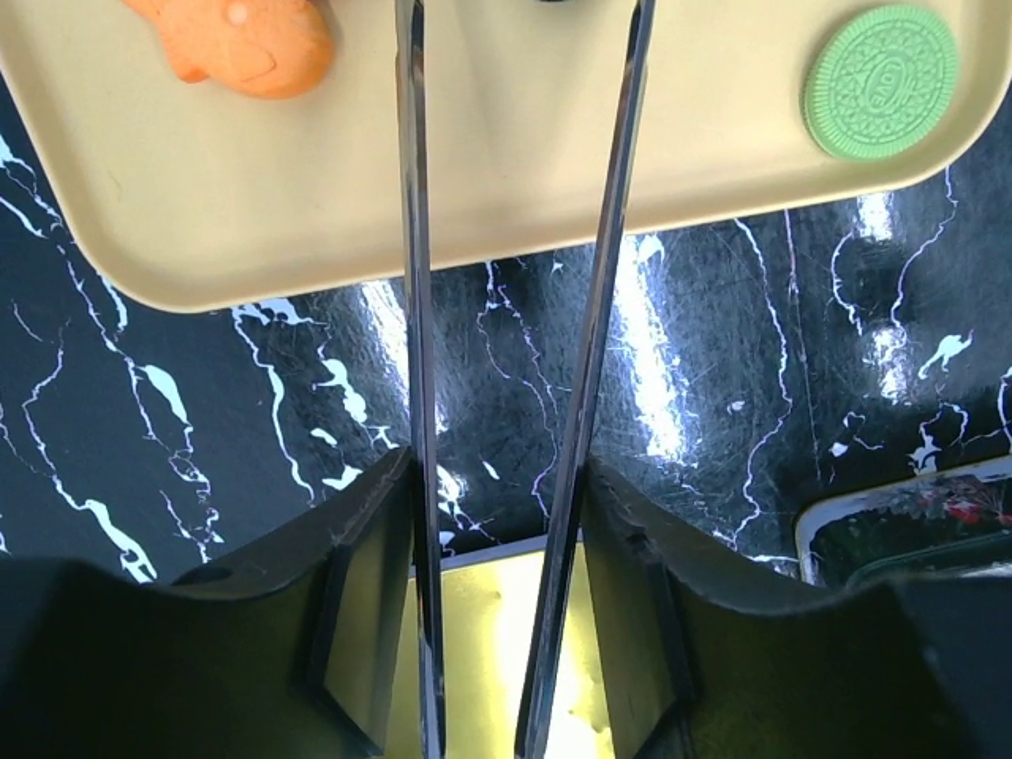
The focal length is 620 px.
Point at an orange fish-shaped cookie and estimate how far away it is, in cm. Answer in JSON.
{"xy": [269, 48], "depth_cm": 18.1}
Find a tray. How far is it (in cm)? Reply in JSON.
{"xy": [206, 196], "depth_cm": 21.3}
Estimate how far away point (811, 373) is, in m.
0.24
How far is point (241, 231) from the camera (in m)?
0.22
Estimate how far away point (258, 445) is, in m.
0.25
